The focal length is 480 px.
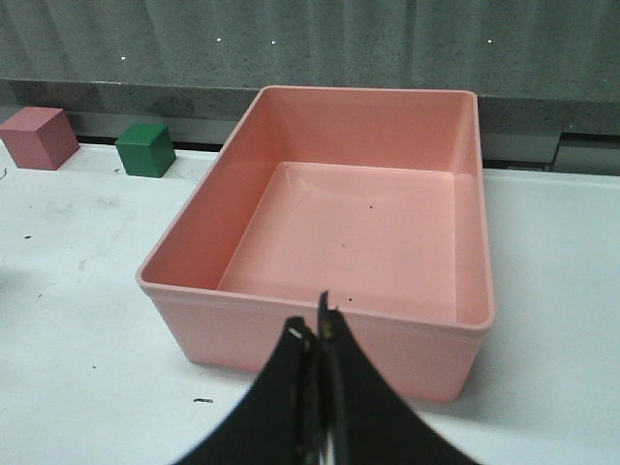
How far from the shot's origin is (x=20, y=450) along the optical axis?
350 millimetres

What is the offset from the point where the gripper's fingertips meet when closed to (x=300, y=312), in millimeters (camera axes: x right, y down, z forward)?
(-7, 27, 193)

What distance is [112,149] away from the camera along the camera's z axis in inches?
26.66

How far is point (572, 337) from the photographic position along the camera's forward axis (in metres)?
0.392

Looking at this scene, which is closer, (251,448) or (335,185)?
(251,448)

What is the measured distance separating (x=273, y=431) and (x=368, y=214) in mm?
463

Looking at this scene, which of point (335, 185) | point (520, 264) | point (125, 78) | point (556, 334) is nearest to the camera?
point (556, 334)

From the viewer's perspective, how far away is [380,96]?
20.93 inches

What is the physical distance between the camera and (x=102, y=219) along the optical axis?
1.823ft

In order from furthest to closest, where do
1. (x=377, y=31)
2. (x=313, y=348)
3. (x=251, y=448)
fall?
(x=377, y=31) > (x=313, y=348) > (x=251, y=448)

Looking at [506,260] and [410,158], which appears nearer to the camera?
[506,260]

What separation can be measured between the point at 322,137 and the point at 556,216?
0.273 m

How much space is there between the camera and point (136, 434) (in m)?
0.354

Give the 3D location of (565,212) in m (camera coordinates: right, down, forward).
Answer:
(0.273, -0.009, 0.509)

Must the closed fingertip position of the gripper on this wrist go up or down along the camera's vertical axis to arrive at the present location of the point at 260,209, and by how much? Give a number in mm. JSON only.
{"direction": "up", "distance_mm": 45}

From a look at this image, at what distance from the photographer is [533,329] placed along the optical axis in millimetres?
400

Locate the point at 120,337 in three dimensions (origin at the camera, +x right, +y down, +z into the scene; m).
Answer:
(-0.164, 0.102, 0.423)

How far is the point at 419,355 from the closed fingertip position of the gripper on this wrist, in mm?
217

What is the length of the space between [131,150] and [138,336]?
265mm

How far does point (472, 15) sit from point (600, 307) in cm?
49.3

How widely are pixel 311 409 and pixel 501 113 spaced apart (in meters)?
0.514

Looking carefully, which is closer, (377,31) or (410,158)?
(410,158)

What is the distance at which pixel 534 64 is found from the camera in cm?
57.5

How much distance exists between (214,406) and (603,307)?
1.096ft

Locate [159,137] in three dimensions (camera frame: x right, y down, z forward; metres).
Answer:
(-0.186, -0.106, 0.603)

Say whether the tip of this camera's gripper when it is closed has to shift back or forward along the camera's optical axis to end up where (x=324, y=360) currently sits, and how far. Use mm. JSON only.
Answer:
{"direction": "back", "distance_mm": 24}

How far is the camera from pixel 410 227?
19.84 inches
